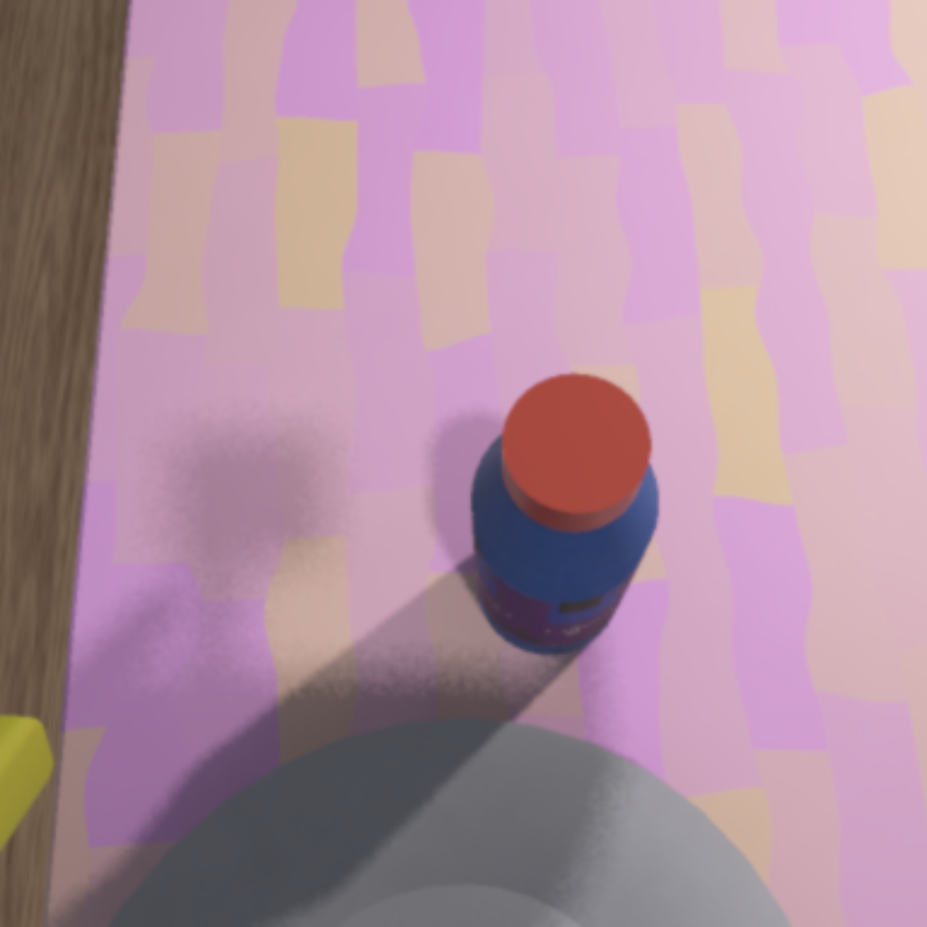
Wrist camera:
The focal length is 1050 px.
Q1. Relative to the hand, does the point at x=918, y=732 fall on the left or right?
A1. Pretty sure it's right.

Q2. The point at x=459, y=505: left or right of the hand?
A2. My answer: left.

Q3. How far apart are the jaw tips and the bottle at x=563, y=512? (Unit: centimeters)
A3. The bottle at x=563, y=512 is 8.9 cm away.

